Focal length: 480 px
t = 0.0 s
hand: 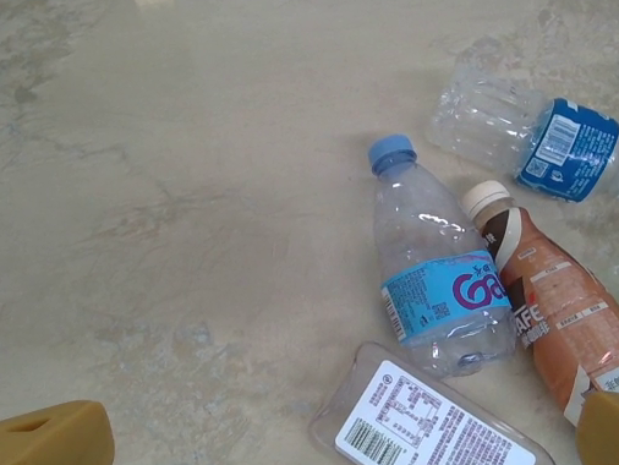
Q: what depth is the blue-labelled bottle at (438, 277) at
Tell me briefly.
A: Maybe 27.1 centimetres.
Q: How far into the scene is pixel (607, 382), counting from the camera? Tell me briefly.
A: Pixel (607, 382) sits about 23.6 centimetres away.
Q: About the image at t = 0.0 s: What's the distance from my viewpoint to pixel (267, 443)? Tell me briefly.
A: About 27.9 centimetres.
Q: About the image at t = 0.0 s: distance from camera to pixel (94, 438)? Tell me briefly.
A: Maybe 9.1 centimetres.
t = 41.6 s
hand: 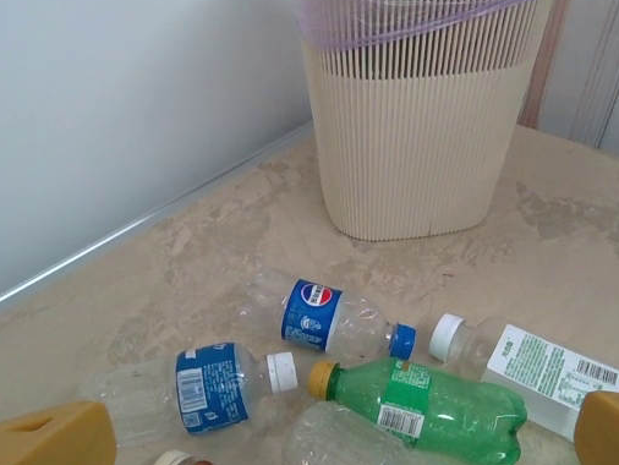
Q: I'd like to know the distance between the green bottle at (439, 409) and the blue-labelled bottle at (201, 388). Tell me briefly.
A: approx 17.3 centimetres
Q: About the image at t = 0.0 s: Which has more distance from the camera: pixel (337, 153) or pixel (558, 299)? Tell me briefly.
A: Pixel (337, 153) is more distant.
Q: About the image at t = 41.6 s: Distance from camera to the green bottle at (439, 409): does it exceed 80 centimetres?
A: nope
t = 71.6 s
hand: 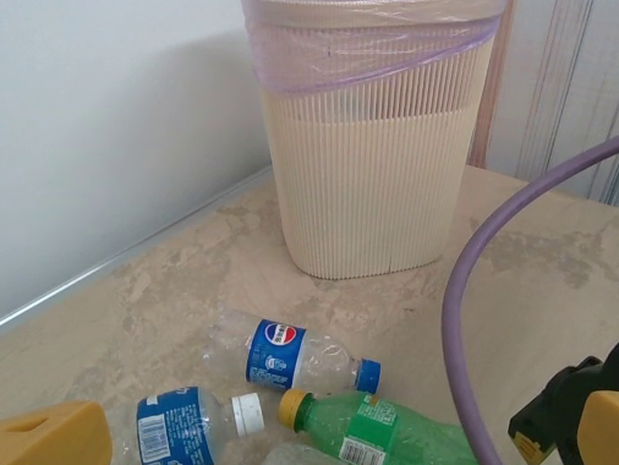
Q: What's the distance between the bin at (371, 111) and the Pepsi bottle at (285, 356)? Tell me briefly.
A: approx 22.8 centimetres
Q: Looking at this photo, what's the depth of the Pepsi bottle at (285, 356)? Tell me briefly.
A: About 40.1 centimetres from the camera.
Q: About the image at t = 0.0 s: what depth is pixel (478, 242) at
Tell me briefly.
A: Depth: 29.1 centimetres.
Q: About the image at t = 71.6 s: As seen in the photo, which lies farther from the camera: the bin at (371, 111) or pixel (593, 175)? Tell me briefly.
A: The farther one is pixel (593, 175).
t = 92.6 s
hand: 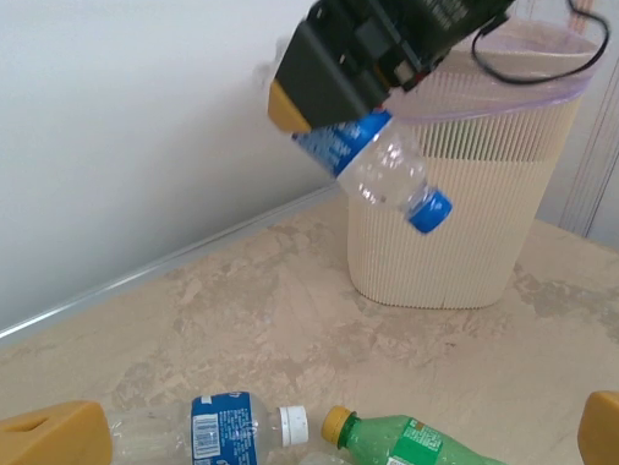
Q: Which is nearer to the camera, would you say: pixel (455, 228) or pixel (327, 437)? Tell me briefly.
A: The nearer one is pixel (327, 437).
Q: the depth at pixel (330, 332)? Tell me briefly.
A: About 53.1 centimetres.
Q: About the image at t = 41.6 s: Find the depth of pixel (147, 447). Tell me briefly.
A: 38.0 centimetres, roughly.
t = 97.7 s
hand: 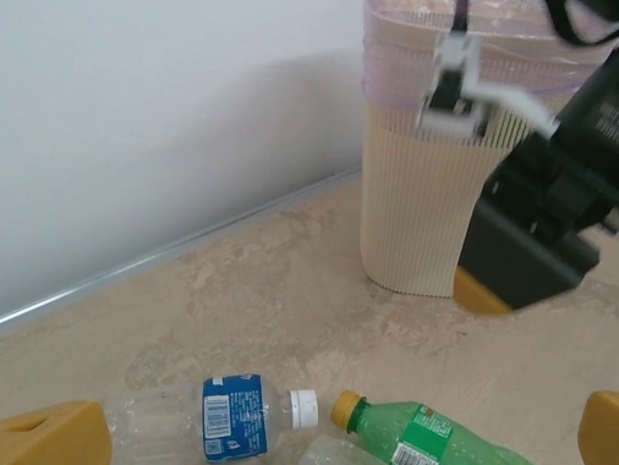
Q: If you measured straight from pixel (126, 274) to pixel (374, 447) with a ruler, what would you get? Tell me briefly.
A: Looks like 37.8 centimetres.
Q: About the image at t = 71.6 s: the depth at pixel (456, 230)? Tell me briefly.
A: Its depth is about 63.1 centimetres.
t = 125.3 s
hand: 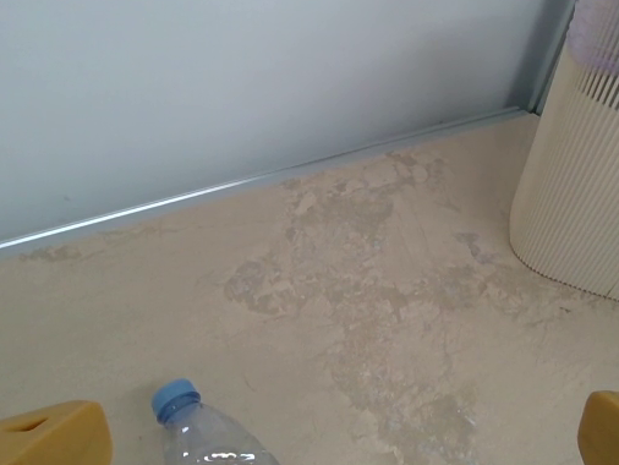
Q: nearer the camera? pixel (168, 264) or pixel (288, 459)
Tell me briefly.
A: Pixel (288, 459) is nearer.
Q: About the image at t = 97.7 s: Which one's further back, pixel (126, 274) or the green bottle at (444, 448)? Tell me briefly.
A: That would be pixel (126, 274).
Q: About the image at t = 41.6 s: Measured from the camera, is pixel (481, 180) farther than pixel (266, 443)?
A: yep
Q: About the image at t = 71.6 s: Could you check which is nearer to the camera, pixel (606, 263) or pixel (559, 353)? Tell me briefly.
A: Pixel (559, 353) is nearer.
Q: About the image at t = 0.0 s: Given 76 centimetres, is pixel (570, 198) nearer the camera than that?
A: yep
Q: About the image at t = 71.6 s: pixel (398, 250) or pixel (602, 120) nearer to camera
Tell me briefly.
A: Pixel (398, 250) is nearer.
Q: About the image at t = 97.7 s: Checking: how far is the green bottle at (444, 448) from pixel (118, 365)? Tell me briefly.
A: About 31.3 centimetres apart.
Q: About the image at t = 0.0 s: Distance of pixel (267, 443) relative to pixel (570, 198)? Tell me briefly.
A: Around 25.8 centimetres.
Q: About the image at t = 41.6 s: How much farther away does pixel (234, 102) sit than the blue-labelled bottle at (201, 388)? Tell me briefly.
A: My estimate is 39.3 centimetres.
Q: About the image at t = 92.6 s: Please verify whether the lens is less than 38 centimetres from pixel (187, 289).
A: nope
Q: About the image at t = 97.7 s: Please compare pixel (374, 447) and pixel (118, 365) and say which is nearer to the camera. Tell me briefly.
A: Should be pixel (374, 447).
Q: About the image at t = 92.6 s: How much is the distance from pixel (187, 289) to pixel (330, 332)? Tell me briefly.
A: My estimate is 18.7 centimetres.
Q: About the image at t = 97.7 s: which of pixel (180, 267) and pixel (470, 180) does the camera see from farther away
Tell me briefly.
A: The farther one is pixel (180, 267).
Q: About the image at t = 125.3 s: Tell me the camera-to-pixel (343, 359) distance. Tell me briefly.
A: That's 41.4 centimetres.
